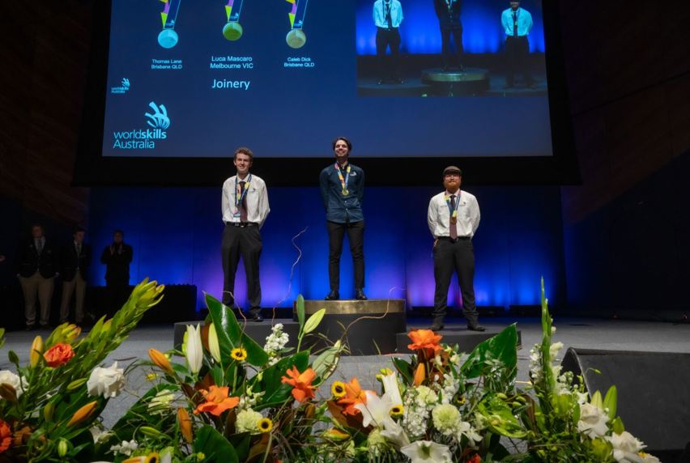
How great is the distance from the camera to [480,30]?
599cm

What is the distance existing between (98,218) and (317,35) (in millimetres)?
4682

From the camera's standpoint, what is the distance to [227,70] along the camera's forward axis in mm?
5668

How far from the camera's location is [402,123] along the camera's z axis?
227 inches

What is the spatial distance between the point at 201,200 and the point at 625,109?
260 inches

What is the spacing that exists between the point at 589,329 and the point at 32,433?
227 inches

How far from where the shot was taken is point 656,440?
98 centimetres

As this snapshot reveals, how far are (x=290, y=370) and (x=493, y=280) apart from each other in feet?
25.9

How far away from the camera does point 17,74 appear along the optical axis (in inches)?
264

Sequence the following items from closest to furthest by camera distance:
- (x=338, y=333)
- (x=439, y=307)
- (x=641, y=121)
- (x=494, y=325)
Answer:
(x=338, y=333), (x=439, y=307), (x=494, y=325), (x=641, y=121)

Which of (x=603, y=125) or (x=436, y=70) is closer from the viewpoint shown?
(x=436, y=70)

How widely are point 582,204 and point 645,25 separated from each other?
8.80ft

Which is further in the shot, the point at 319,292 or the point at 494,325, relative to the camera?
the point at 319,292

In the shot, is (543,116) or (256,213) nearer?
(256,213)

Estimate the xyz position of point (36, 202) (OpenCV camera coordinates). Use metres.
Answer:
(-4.43, -0.41, 6.86)

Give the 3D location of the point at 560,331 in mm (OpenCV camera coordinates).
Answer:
(2276, 1059, 5051)

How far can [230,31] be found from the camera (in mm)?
5672

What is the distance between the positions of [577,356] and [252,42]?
5.50 m

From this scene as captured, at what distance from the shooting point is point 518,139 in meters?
5.77

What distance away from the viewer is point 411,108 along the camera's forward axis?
227 inches

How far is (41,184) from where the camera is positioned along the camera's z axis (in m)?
6.96

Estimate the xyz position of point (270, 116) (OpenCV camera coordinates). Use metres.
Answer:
(-0.88, -1.37, 5.68)

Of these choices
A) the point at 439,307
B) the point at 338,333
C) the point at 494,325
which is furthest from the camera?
the point at 494,325
